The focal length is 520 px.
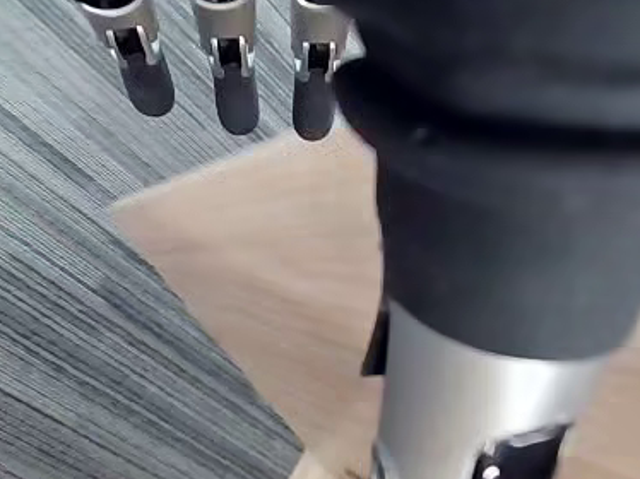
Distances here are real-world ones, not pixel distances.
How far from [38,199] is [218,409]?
32.9cm

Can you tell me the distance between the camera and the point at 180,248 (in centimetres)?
43.4

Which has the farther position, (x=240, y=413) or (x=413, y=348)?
(x=240, y=413)

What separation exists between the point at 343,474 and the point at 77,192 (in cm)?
45.3

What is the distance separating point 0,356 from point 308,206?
44.6cm

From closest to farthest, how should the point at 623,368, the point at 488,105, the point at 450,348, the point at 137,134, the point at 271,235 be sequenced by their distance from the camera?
the point at 488,105 → the point at 450,348 → the point at 623,368 → the point at 271,235 → the point at 137,134

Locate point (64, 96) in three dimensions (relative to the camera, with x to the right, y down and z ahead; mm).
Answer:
(-283, -158, 560)

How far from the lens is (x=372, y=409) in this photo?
37.9cm

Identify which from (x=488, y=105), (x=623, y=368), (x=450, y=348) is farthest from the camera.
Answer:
(x=623, y=368)

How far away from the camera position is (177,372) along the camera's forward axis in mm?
624

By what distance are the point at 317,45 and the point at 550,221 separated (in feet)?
0.292

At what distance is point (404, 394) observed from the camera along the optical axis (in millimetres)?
80

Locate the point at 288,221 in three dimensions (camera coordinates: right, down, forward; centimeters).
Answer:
(-1.6, -0.9, 26.3)

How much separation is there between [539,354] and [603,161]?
3.0 cm

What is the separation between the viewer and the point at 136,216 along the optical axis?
0.460 m

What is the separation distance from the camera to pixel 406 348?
0.075 metres

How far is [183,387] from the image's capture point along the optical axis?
62.8 cm

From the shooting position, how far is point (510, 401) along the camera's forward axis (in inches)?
2.87

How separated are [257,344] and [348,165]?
0.315 metres

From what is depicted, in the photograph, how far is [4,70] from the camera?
0.528 meters

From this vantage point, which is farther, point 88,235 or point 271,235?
point 88,235

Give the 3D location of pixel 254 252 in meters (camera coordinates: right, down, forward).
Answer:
(-0.041, 0.008, 0.324)

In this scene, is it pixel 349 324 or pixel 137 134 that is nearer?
pixel 349 324
